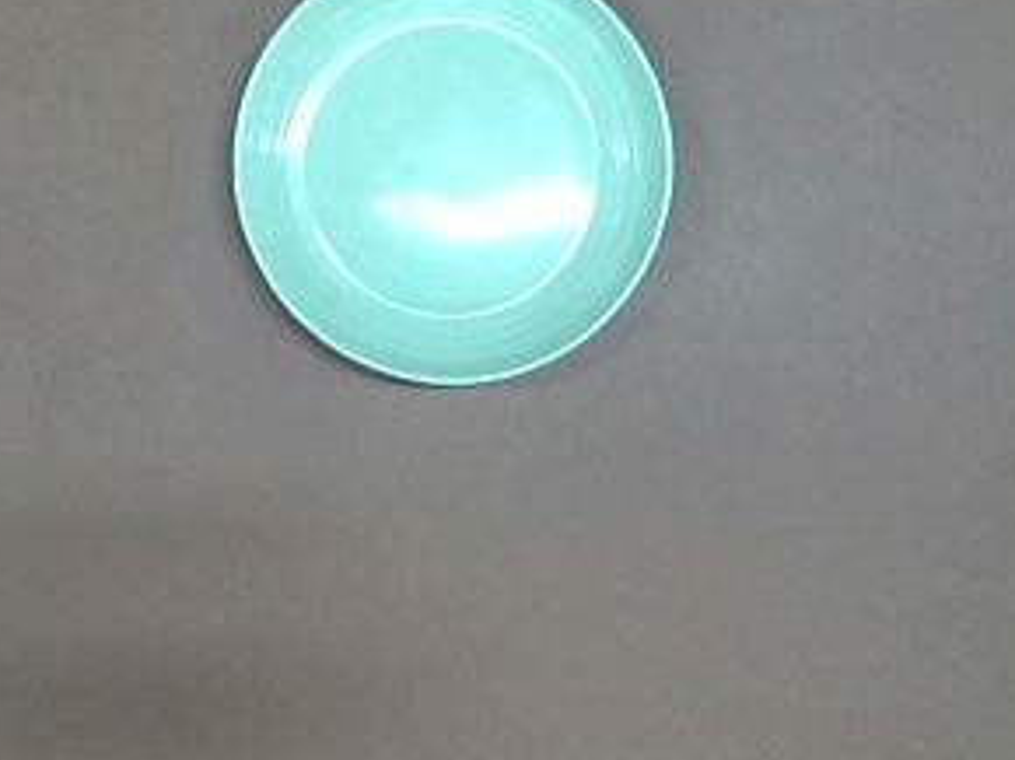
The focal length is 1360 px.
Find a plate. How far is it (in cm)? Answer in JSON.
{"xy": [449, 117], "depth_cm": 62.7}
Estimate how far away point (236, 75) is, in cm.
62.9
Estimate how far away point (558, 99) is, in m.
0.626
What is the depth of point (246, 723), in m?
0.643
